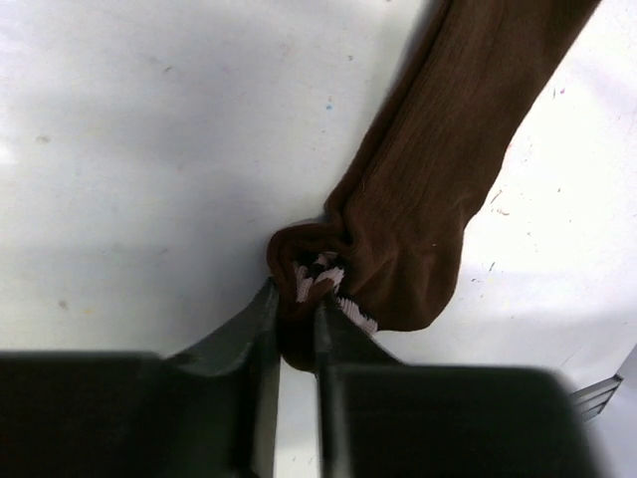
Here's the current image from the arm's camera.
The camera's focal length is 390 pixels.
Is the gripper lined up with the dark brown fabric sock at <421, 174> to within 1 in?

no

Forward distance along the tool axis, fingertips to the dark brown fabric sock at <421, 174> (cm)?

4.5 cm

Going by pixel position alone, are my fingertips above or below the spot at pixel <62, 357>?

above

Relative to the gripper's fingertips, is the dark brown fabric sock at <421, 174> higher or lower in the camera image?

higher

